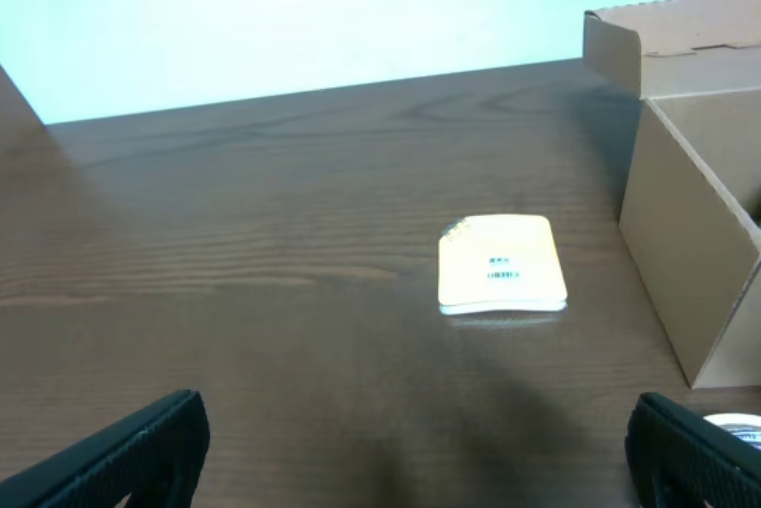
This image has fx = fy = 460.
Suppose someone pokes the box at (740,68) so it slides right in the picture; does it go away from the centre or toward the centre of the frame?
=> away from the centre
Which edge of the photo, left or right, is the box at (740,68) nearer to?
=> right
